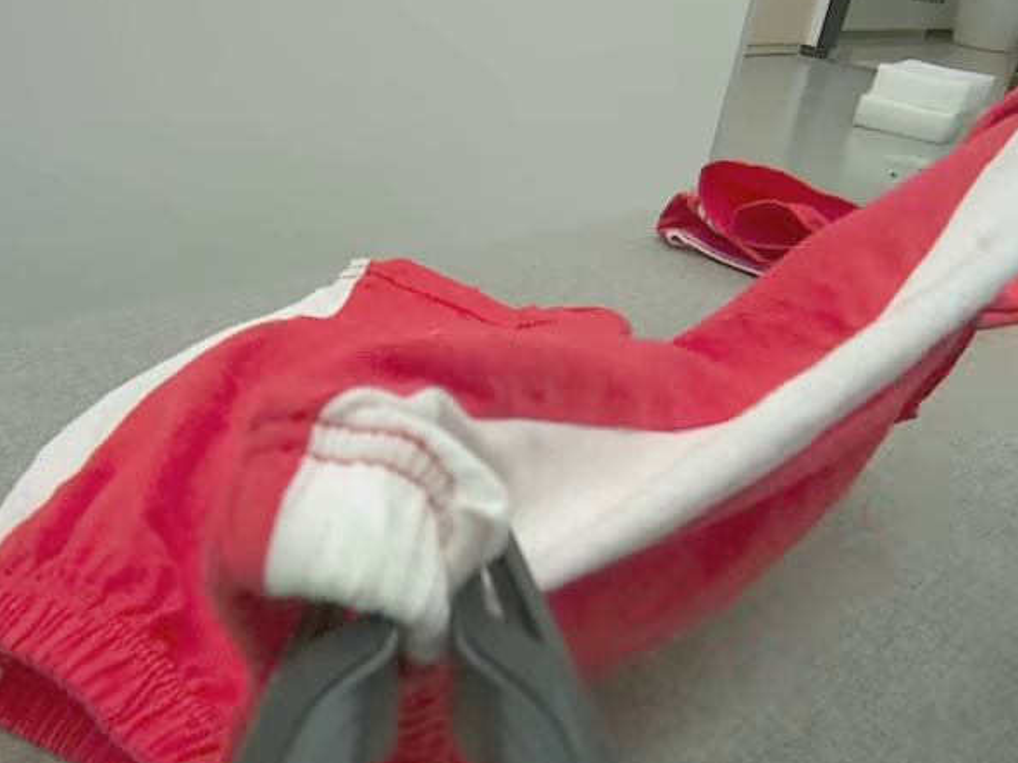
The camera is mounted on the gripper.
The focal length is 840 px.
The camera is 17 cm above the tabletop.
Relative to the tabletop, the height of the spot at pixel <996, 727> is 0 cm.
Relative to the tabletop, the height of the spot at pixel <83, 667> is 4 cm.
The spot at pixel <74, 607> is 4 cm above the tabletop.
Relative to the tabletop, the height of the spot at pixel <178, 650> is 4 cm.
